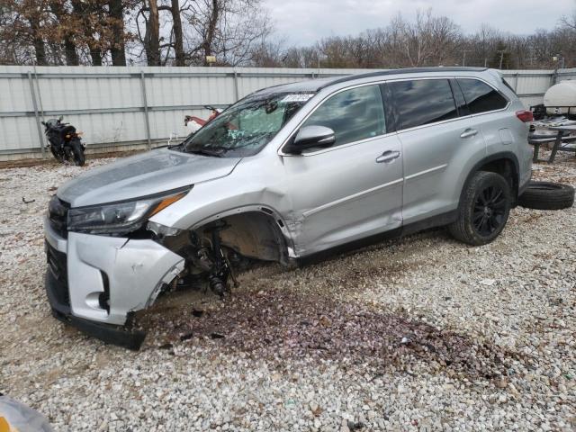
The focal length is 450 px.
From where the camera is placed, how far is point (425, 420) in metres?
2.31

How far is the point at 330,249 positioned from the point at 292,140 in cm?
88

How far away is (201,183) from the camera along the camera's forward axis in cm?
283

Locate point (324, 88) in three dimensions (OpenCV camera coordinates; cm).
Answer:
(29, -102, 357)

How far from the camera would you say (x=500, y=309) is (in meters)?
3.35

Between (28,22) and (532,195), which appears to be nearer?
(532,195)

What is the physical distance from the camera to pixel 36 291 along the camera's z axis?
3922 millimetres

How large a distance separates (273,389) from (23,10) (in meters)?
17.3

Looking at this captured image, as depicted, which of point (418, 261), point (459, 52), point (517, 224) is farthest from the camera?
point (459, 52)

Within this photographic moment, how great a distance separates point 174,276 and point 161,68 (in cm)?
1149

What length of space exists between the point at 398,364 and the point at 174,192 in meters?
1.74

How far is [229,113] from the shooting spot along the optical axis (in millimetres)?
4184

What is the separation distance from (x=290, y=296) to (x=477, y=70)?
10.0 ft

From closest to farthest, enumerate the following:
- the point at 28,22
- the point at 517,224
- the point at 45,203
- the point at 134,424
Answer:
the point at 134,424 → the point at 517,224 → the point at 45,203 → the point at 28,22

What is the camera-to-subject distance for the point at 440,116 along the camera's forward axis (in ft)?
13.4

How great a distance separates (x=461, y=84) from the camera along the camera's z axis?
4.36m

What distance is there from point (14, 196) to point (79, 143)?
3070 mm

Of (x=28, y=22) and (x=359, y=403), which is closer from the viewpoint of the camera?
(x=359, y=403)

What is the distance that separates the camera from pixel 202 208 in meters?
2.78

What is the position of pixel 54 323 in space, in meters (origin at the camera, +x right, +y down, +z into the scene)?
(-1.76, 0.81, 3.36)

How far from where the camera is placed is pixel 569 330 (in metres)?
3.04

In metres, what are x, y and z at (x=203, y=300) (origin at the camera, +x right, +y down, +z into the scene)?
(-0.68, 0.68, 3.61)

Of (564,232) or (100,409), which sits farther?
(564,232)
